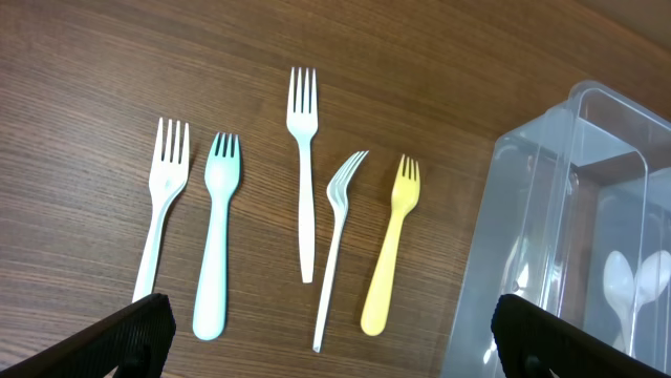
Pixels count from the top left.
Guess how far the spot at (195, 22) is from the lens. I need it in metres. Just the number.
0.290
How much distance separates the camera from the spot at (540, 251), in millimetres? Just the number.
239
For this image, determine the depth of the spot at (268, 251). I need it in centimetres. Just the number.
27.3
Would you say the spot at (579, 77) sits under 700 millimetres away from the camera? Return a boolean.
true
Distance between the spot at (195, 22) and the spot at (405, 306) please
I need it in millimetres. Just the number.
304
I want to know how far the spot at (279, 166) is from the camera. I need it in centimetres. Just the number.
28.8
